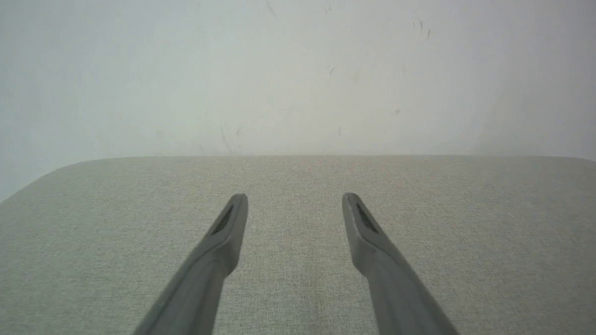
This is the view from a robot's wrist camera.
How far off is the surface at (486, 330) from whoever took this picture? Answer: Its depth is about 16.5 cm.
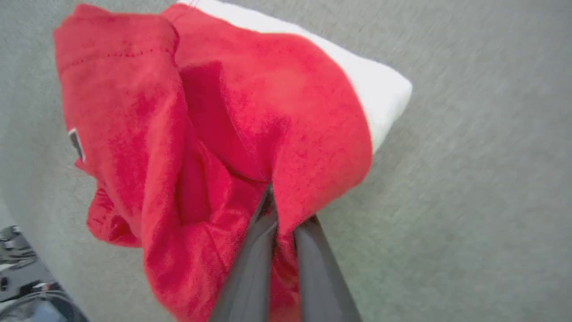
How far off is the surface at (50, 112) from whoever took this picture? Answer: Its depth is about 15.2 cm.
